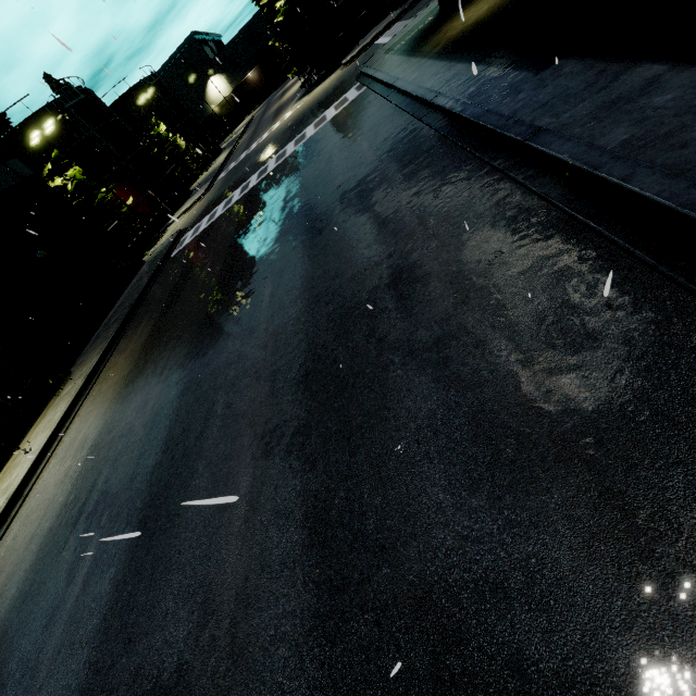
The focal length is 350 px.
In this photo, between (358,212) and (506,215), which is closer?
(506,215)

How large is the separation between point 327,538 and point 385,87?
16.5m

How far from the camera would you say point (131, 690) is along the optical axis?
12.8ft

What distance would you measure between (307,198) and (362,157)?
218 centimetres

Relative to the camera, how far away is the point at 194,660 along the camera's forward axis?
366 centimetres

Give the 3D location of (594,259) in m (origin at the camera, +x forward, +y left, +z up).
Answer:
(3.71, -2.62, 0.94)

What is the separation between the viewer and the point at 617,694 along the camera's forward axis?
1.95 meters

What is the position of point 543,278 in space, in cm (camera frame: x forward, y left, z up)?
(395, -221, 78)

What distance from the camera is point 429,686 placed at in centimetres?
244

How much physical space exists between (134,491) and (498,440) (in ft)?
21.9

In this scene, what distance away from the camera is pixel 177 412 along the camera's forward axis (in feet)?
24.7

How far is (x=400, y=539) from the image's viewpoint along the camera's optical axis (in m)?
3.15

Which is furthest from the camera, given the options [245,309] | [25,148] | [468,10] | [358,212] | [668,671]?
[25,148]

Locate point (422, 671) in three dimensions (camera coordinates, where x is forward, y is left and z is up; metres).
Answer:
(2.51, -0.54, -2.33)

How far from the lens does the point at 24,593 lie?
6.74 meters

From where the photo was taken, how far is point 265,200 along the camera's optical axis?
15.0 meters

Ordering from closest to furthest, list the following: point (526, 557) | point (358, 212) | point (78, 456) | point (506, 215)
point (526, 557) → point (506, 215) → point (358, 212) → point (78, 456)

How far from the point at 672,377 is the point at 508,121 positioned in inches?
209

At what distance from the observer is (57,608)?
227 inches

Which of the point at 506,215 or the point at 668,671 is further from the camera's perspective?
the point at 506,215

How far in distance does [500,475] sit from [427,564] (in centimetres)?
96

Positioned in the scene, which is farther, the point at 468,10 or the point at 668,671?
the point at 468,10

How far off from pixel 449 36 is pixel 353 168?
654 cm
